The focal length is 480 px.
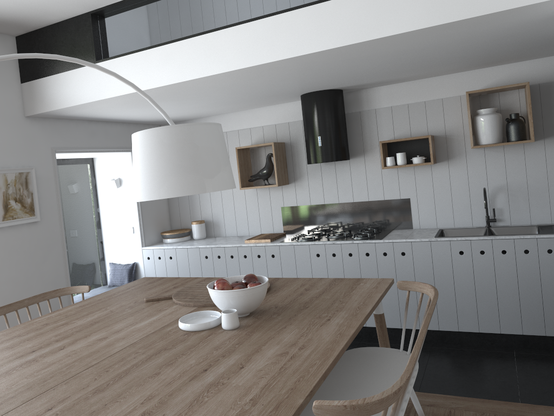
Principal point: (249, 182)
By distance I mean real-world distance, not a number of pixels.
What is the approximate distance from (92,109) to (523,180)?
3.80 metres

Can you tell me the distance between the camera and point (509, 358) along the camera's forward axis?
141 inches

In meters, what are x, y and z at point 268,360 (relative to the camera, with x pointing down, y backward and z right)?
(0.67, -1.80, 0.07)

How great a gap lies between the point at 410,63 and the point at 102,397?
123 inches

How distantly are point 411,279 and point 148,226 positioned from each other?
294 cm

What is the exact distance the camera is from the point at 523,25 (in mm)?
2829

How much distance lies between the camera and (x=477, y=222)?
432 centimetres

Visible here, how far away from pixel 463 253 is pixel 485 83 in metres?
1.52

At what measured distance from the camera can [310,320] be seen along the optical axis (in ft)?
7.26

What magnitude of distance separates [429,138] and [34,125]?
350 centimetres

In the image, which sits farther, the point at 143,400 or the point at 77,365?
the point at 77,365

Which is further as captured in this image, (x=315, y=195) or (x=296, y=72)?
(x=315, y=195)

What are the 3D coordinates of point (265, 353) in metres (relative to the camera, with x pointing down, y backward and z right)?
(0.67, -1.87, 0.07)

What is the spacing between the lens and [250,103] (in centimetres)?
482

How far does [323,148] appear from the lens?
4.50 m

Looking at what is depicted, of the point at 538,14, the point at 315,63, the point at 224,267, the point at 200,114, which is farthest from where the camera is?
the point at 200,114

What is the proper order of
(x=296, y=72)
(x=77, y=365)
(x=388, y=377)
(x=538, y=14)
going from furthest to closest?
1. (x=296, y=72)
2. (x=538, y=14)
3. (x=388, y=377)
4. (x=77, y=365)

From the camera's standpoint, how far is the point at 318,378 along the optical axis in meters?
1.60

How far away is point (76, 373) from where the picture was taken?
1880 mm

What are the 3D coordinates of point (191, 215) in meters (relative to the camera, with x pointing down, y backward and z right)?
(0.39, -5.72, -0.69)

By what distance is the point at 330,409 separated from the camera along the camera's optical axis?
1311 millimetres

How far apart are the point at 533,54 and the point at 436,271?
1911 mm

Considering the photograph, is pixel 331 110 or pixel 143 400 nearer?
pixel 143 400
